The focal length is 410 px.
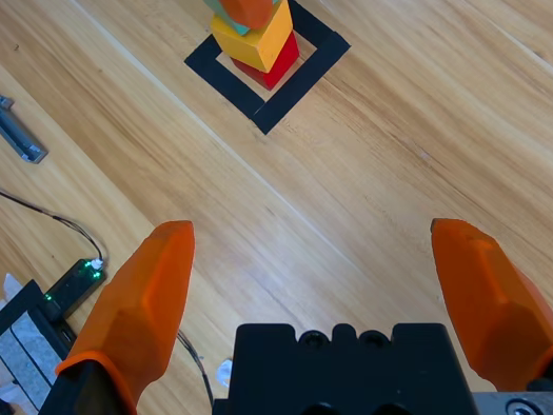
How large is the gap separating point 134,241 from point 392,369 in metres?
0.311

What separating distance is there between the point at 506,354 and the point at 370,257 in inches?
8.48

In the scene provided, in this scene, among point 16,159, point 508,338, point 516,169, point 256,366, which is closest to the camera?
point 256,366

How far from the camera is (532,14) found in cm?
31.5

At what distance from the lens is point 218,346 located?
32.8 centimetres

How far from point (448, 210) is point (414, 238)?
1.33 inches

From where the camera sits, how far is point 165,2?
37.6cm

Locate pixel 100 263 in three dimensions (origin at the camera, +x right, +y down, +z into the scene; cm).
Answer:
(-14.5, 4.7, 34.6)

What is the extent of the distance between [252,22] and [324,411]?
222 millimetres

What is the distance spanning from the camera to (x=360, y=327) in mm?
310

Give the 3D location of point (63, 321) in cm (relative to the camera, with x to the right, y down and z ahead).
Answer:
(-17.8, 9.6, 35.2)

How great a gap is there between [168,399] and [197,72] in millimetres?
272

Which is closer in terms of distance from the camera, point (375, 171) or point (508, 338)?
point (508, 338)

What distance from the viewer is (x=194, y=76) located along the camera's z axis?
36.1cm

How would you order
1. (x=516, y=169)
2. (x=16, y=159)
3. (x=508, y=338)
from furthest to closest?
(x=16, y=159), (x=516, y=169), (x=508, y=338)

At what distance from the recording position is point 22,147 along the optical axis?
0.366 metres

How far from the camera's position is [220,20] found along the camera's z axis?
278 millimetres

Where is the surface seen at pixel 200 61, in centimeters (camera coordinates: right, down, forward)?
(-6.5, -12.7, 36.2)

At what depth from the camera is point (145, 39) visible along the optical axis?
37.4cm

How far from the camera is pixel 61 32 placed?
391mm

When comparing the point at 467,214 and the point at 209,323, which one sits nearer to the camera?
the point at 467,214

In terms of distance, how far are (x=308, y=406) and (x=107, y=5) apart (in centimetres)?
41.7

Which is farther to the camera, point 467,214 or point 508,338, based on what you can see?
point 467,214
